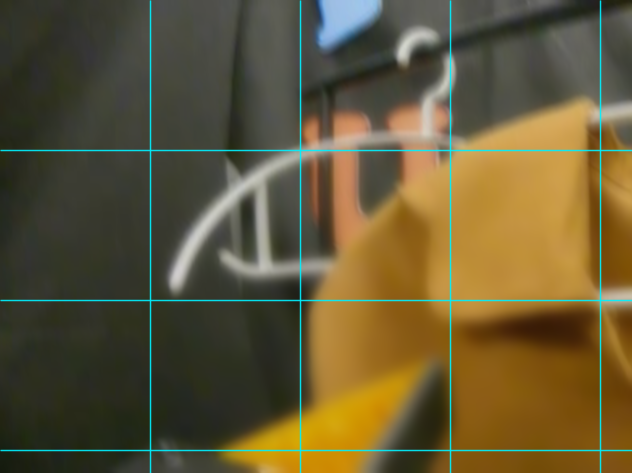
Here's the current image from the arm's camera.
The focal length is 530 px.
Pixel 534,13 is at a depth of 9.8 inches.
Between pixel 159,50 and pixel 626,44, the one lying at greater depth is pixel 159,50.
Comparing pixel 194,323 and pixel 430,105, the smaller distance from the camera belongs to pixel 430,105.
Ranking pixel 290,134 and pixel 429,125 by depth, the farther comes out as pixel 290,134.
